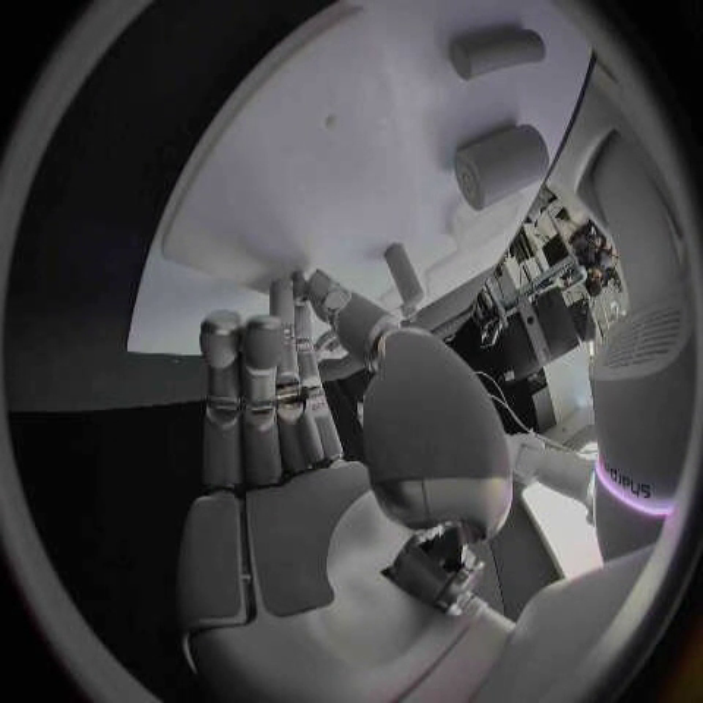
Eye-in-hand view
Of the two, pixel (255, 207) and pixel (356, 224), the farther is pixel (356, 224).
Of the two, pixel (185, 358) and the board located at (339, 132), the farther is pixel (185, 358).
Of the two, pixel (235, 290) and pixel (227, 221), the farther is pixel (235, 290).
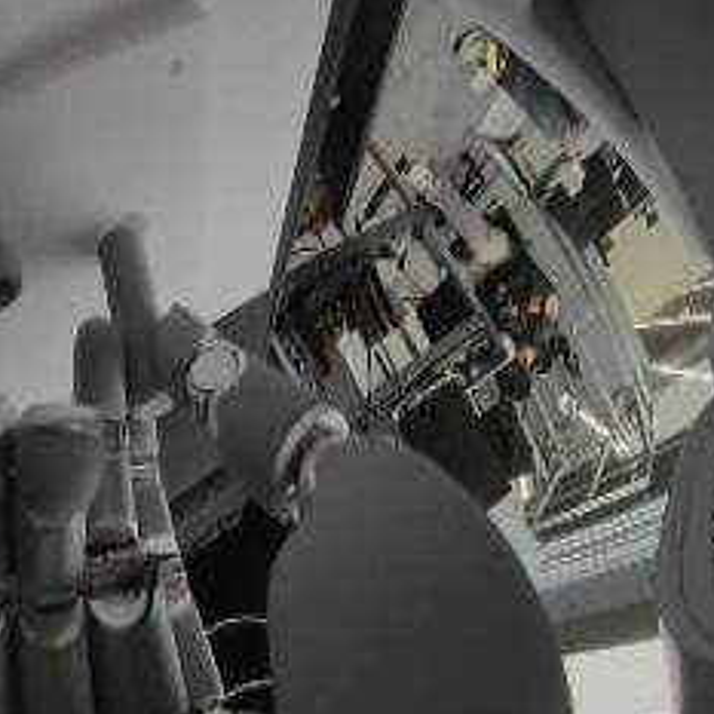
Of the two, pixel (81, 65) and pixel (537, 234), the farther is pixel (537, 234).
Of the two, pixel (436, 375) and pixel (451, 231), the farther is pixel (451, 231).
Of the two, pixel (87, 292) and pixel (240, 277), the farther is pixel (240, 277).
